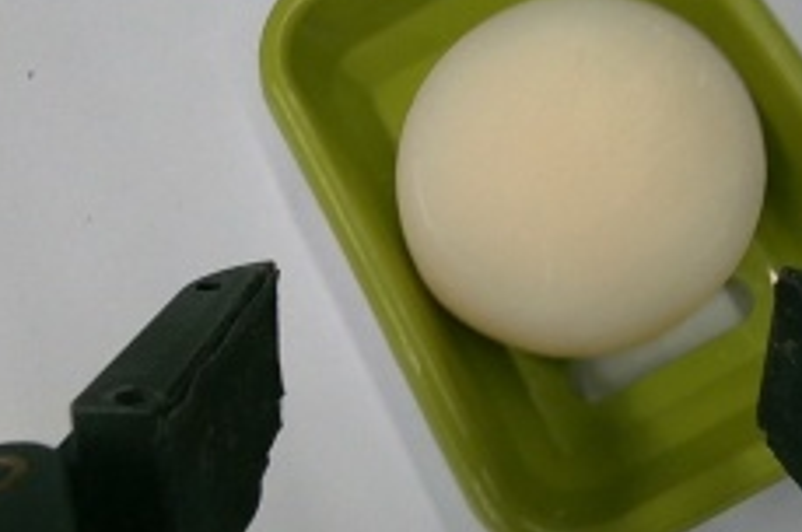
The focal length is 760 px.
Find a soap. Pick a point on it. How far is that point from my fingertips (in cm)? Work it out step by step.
Where the fingertips would meet: pixel (507, 299), depth ≈ 11.2 cm
Soap: pixel (576, 169), depth ≈ 12.9 cm
Ahead = object depth - fingertip depth = 12.9 - 11.2 = 1.7 cm
Right of the fingertips ≈ 1.3 cm
Down from the fingertips ≈ -2.1 cm
Distance = sqrt(ahead^2 + right^2 + down^2) = sqrt(1.7^2 + 1.3^2 + (-2.1)^2) = 3.0 cm
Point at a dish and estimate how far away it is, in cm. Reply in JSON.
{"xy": [408, 29], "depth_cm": 17.1}
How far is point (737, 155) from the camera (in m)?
0.128
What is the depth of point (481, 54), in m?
0.138
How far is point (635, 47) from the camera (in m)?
0.132
